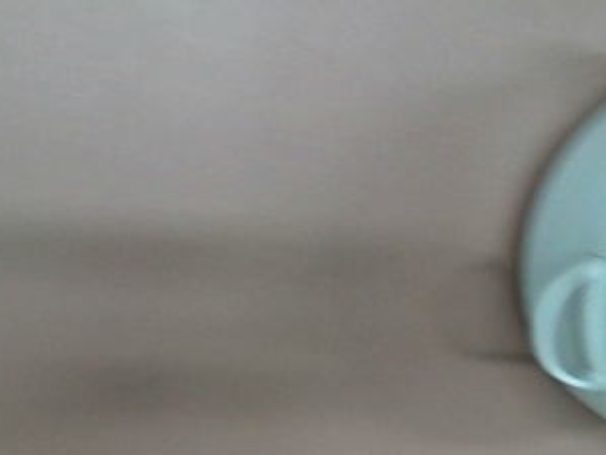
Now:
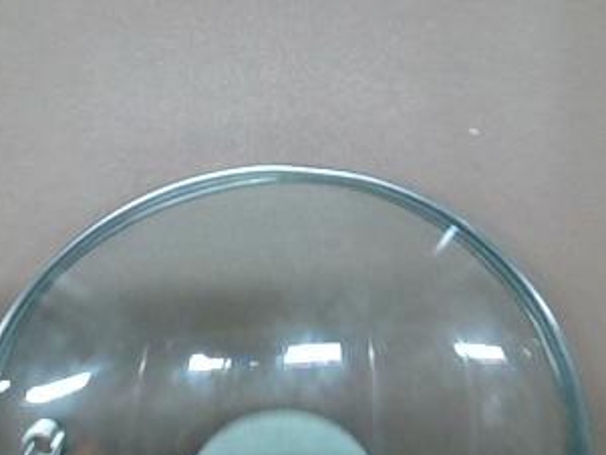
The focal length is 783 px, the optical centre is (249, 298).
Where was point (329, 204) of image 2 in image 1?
[110, 9]
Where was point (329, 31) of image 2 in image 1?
out of view
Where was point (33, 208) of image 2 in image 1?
out of view
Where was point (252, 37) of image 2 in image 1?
out of view
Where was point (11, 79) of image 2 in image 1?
out of view
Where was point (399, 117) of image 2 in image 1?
out of view
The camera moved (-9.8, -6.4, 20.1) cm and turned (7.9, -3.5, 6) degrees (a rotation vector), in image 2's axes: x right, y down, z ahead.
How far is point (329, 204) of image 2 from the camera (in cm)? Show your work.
Match in image 1: (110, 9)
Lens distortion: small
Corrected for the turn = (110, 9) rotated by (-7.9, 3.5, -6) degrees = (141, 141)
Disparity in x = 141 - 329 = -188 px
Pixels from centre = 141 - 249 = -108 px
Depth = (focal length * move right - pixels from centre * move ahead) / disparity = (783 * (-9.8) - (-108) * 20.1) / (-188) = (-7673.4 - (-2170.8)) / (-188) = -5502.6 / (-188) = 29.3 cm
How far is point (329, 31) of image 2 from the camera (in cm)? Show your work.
Match in image 1: out of view, so can't triangulate
Depth: about 28.5 cm
